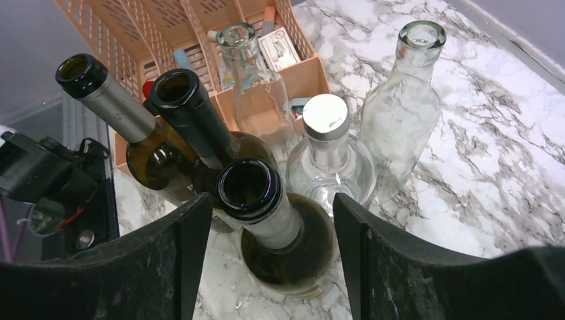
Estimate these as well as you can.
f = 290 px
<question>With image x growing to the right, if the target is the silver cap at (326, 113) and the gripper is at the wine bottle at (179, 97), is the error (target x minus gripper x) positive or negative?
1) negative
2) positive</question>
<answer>2</answer>
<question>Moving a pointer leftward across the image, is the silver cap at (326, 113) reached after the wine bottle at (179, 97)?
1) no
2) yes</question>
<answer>1</answer>
